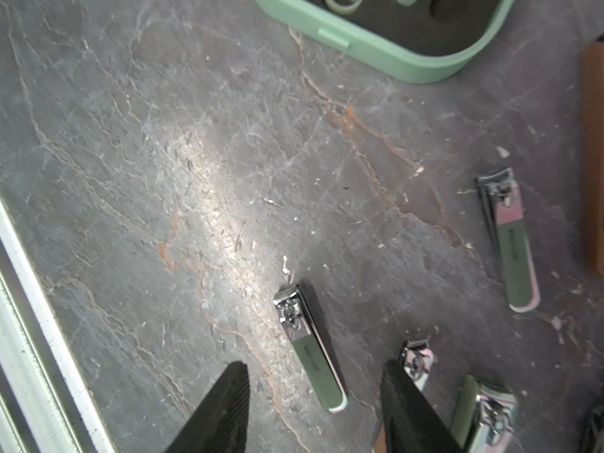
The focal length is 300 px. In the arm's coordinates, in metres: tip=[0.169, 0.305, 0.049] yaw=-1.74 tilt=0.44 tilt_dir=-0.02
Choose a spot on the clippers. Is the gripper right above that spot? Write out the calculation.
Clippers: pixel (309, 347)
Spot straight below the gripper: (322, 341)
Gap right in the picture ≈ -0.005 m
Gap up in the picture ≈ -0.002 m
Picture right, in the arm's axes = (cos(yaw), sin(yaw)) = (cos(-1.74), sin(-1.74)) = (-0.168, -0.986)
Picture up, in the arm's axes = (-sin(yaw), cos(yaw)) = (0.986, -0.168)
Move = gap right × picture right + gap up × picture up = -0.005 × (-0.168, -0.986) + (-0.002) × (0.986, -0.168) = (-0.001, 0.005) m
New position = tip + move = (0.169, 0.305) + (-0.001, 0.005) = (0.168, 0.310) m
Distance to move = √((-0.001)² + 0.005²) = 0.005 m
Lined up (within 0.02 m)? 0.005 < 0.02, so yes
